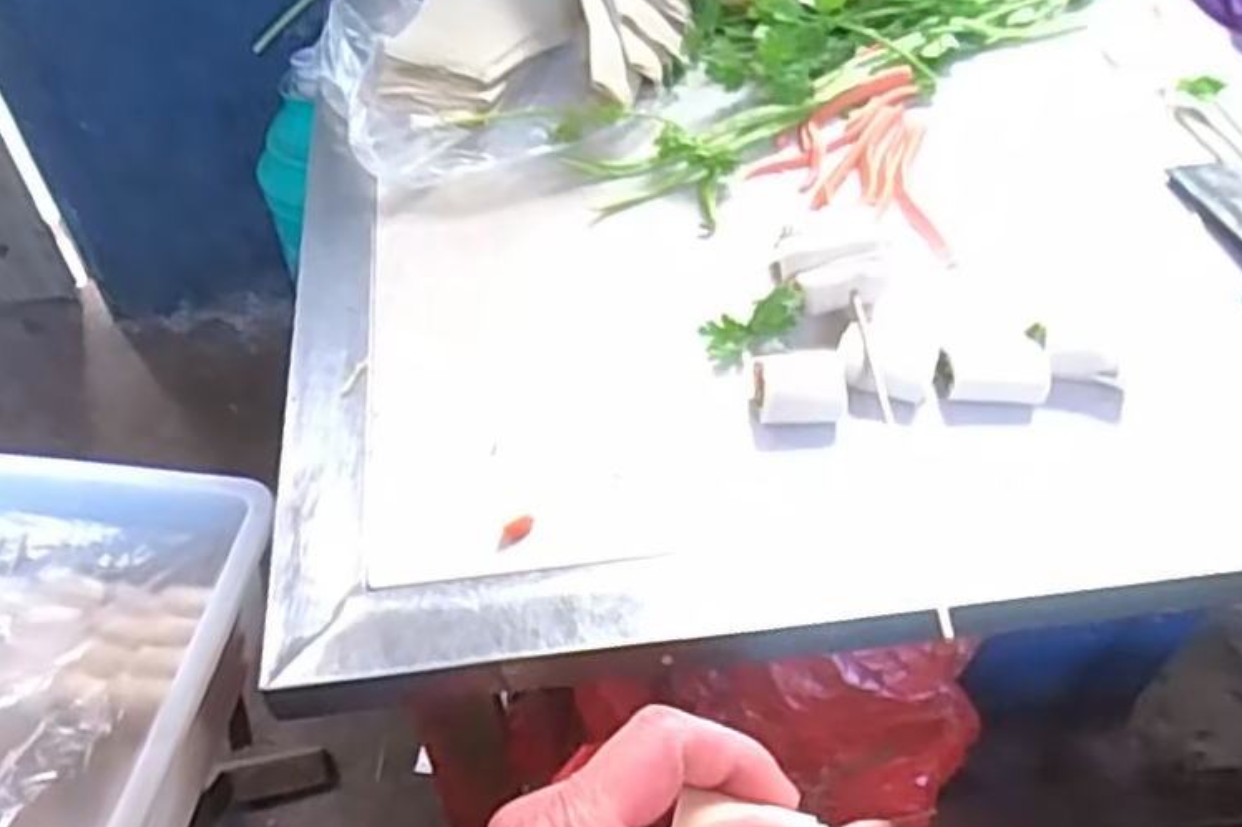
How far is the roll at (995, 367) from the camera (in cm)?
44.6
